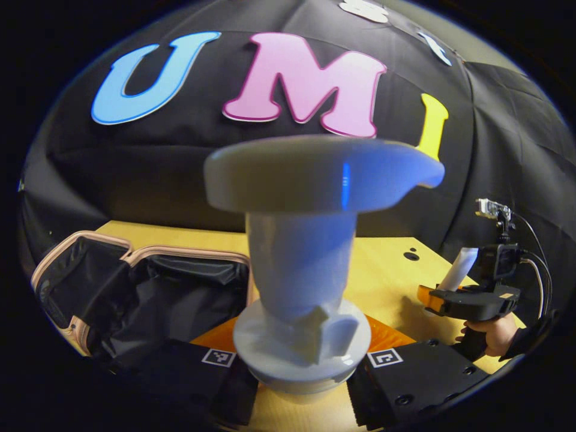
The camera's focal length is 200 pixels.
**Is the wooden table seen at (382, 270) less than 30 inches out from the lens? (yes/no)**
yes

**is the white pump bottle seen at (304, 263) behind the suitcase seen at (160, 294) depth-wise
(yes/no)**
no

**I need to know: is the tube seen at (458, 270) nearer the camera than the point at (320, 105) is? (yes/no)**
yes

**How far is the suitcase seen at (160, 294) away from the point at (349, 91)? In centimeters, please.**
roughly 60.6 centimeters

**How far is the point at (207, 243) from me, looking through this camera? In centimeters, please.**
roughly 44.2 centimeters

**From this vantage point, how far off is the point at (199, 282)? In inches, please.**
roughly 12.1 inches

